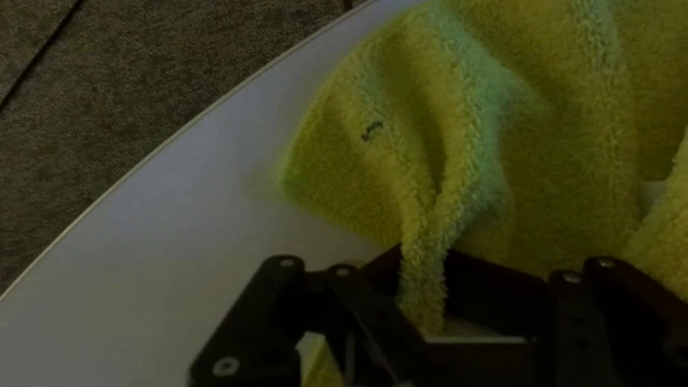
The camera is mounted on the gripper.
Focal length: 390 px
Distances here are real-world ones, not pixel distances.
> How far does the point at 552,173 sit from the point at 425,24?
7.7 centimeters.
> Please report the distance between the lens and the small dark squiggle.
15.3 centimeters.
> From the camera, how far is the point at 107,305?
18.0 centimeters.
